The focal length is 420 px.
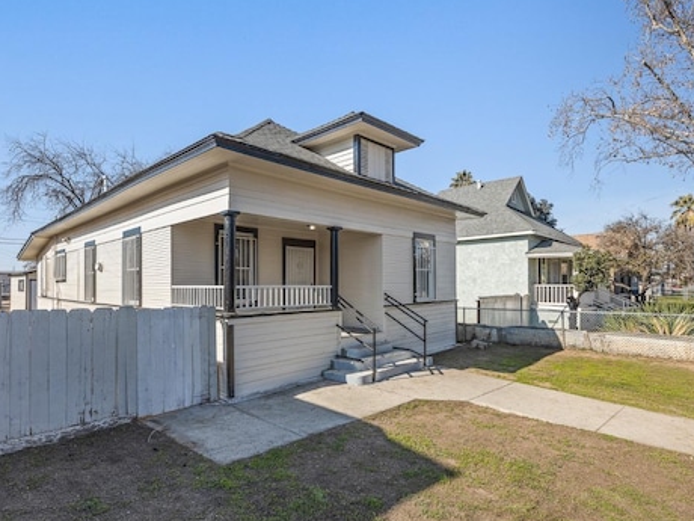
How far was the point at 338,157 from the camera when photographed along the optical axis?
11928 millimetres

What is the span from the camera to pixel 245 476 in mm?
4298

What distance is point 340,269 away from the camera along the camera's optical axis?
1198 centimetres

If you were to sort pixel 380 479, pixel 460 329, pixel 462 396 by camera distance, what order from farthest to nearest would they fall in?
pixel 460 329
pixel 462 396
pixel 380 479

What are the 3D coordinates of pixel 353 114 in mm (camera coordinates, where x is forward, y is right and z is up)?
(11226, 109, 3782)

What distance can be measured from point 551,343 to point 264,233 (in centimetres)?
960

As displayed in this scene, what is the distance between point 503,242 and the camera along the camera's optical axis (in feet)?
70.9

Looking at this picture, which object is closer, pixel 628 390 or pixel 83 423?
pixel 83 423

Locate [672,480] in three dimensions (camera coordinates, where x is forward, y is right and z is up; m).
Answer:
(4.79, 3.40, -2.34)

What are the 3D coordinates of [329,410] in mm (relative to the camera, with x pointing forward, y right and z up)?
(6872, -313, -2469)

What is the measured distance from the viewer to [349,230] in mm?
10481

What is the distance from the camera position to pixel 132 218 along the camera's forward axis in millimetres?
10682

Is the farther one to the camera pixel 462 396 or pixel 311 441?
pixel 462 396

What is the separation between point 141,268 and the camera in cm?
1014

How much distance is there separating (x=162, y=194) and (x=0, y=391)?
5.79 meters

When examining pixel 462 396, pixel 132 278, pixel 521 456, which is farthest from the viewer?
pixel 132 278

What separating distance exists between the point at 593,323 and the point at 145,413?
13669mm

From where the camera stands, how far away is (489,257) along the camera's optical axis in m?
22.0

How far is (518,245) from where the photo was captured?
21183mm

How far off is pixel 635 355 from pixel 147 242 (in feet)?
44.1

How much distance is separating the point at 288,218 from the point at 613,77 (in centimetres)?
833

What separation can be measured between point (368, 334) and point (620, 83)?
8263 millimetres

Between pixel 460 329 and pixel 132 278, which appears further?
pixel 460 329
